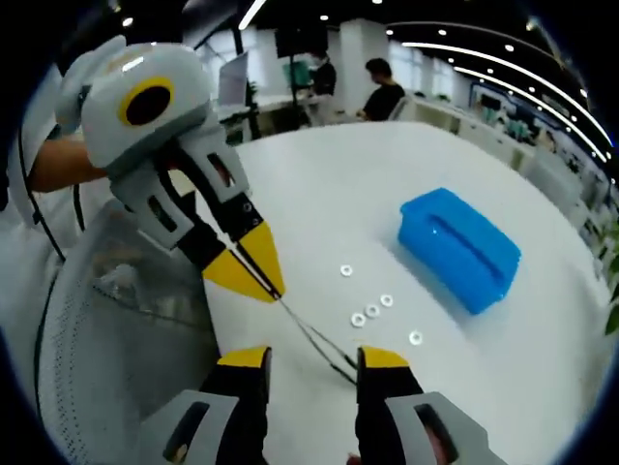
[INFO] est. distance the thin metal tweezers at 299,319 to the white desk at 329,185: 0.268 meters
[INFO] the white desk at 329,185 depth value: 0.383 meters
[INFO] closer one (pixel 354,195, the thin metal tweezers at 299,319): the thin metal tweezers at 299,319
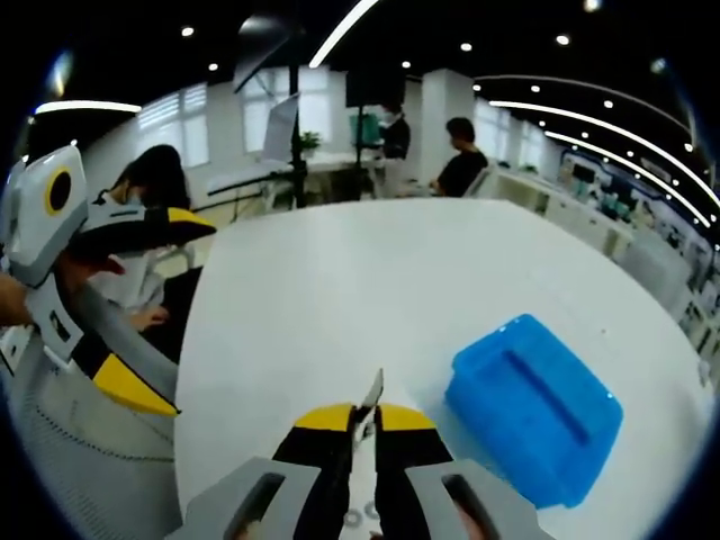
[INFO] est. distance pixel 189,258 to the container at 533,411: 1.128 meters
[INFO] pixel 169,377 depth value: 0.191 meters
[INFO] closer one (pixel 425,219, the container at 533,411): the container at 533,411
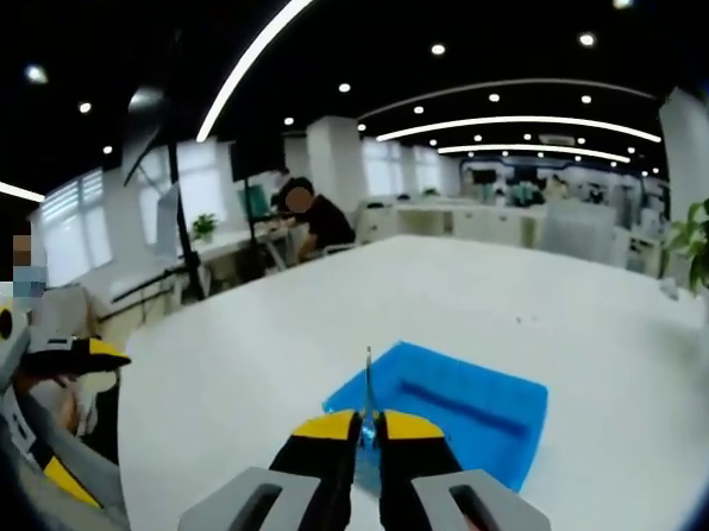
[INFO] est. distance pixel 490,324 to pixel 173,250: 0.837 meters
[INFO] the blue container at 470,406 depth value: 0.209 meters
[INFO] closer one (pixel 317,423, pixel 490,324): pixel 317,423
